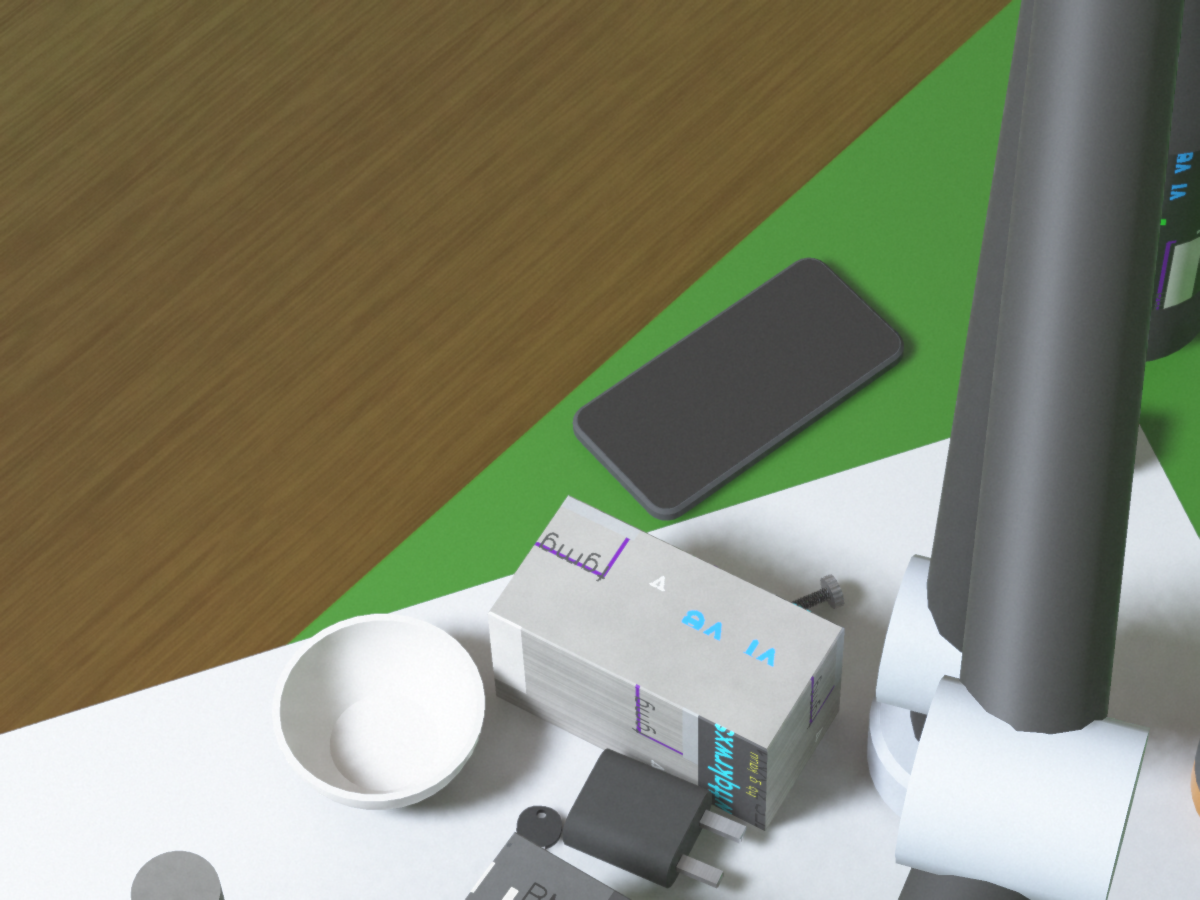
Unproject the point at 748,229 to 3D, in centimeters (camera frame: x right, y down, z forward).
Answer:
(10.3, -15.3, 243.7)

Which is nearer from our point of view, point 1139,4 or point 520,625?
point 1139,4

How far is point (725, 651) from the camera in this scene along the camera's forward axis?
55.07 inches

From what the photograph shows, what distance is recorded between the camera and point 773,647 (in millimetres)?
1399

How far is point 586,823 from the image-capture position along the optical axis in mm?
1412

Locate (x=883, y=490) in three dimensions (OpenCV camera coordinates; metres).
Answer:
(0.122, 0.017, 1.520)

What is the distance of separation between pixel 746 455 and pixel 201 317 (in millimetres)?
518

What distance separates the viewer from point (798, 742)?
1.42m

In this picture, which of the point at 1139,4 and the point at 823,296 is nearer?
the point at 1139,4

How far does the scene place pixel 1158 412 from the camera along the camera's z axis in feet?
5.05

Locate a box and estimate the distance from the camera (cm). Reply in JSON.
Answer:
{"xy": [666, 660], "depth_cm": 139.7}

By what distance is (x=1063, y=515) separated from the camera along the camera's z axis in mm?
1059

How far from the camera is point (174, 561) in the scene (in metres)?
2.09

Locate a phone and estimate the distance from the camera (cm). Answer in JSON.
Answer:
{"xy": [737, 388], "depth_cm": 154.1}

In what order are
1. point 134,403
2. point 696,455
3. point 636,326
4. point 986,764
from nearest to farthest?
point 986,764 → point 696,455 → point 134,403 → point 636,326

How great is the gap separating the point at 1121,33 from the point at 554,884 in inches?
17.25

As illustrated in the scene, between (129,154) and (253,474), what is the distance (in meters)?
0.35

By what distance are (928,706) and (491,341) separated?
91.6 cm

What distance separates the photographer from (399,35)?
193.1cm
